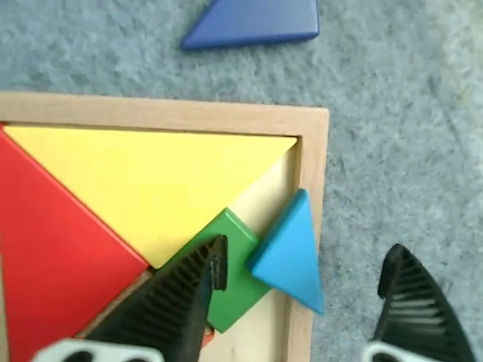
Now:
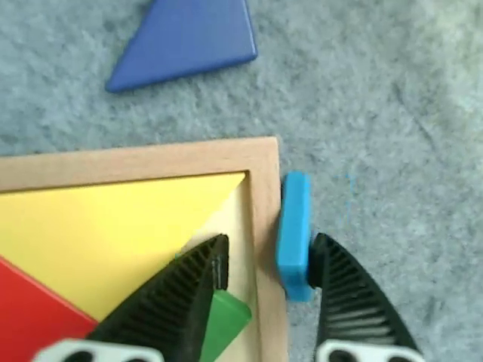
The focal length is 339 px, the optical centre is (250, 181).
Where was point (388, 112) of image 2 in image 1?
[421, 102]
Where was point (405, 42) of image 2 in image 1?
[441, 43]
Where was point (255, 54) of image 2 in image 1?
[316, 33]
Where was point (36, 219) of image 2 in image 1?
[99, 156]
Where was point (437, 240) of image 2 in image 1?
[452, 226]
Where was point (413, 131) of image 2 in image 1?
[441, 122]
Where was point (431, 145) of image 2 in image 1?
[455, 137]
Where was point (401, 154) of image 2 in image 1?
[429, 141]
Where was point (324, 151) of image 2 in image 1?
[363, 130]
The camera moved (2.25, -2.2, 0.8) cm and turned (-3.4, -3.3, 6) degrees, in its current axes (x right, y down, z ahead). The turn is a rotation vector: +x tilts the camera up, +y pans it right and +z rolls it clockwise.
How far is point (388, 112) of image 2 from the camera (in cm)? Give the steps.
Same point in image 1: (421, 102)
Lens distortion: small
Without the rotation = (421, 102) rotated by (3.4, 3.3, -6) degrees = (439, 58)
Parallax in y = 58 - 112 = -54 px
Pixels from centre = 58 - 181 = -123 px
Depth = (focal length * move down - pixels from centre * move ahead) / parallax = (339 * (-2.2) - (-123) * 0.8) / (-54) = (-745.8 - (-98.4)) / (-54) = -647.4 / (-54) = 12.0 cm
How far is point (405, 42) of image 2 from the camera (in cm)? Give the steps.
Same point in image 1: (441, 43)
Lens distortion: small
Without the rotation = (441, 43) rotated by (3.4, 3.3, -6) degrees = (456, -8)
Parallax in x = 456 - 405 = 51 px
Pixels from centre = 456 - 250 = 206 px
Depth = (focal length * move right - pixels from centre * move ahead) / parallax = (339 * 2.25 - 206 * 0.8) / 51 = (762.75 - 164.8) / 51 = 597.95 / 51 = 11.7 cm
